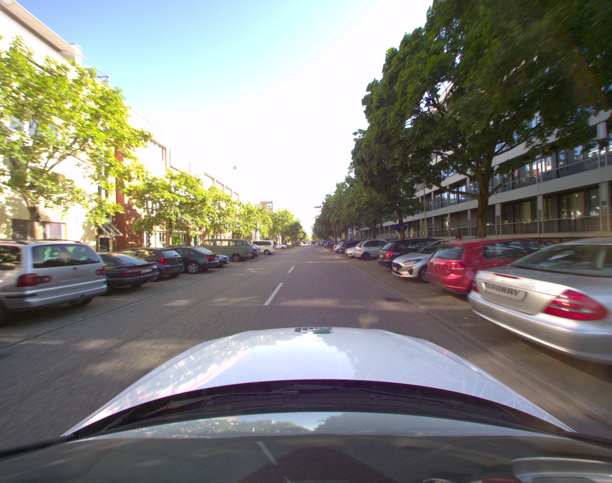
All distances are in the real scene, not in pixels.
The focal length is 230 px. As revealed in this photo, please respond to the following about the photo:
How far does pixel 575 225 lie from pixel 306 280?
1901 cm

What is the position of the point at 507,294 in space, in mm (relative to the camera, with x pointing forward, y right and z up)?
(2978, 2561, -698)

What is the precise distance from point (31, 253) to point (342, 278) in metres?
8.47

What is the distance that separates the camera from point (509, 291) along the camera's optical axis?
2955mm

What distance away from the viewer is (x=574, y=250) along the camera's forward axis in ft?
10.1

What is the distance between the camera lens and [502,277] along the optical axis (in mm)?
3020

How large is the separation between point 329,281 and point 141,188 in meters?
18.0

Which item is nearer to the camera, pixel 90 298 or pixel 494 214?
pixel 90 298

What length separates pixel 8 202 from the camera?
1327 centimetres

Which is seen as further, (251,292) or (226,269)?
(226,269)

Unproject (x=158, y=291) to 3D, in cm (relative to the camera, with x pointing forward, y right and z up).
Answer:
(787, -521, -174)

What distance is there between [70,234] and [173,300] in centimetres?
1691

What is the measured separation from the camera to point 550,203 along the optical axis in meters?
18.2

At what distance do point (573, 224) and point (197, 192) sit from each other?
29.0 meters

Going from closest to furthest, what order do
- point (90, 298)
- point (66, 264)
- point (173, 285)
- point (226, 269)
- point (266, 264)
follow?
point (66, 264)
point (90, 298)
point (173, 285)
point (226, 269)
point (266, 264)

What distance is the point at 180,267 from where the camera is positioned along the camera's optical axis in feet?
35.0

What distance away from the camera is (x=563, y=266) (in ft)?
9.37

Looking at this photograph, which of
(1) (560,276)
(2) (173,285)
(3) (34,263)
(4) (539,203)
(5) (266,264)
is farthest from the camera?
(4) (539,203)

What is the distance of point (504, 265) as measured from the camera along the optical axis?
345 cm

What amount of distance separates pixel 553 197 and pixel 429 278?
20.2 metres

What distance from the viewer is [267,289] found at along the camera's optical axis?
7383 mm

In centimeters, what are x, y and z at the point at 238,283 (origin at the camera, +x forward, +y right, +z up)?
(876, -274, -164)

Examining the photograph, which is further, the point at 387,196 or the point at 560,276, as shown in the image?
the point at 387,196
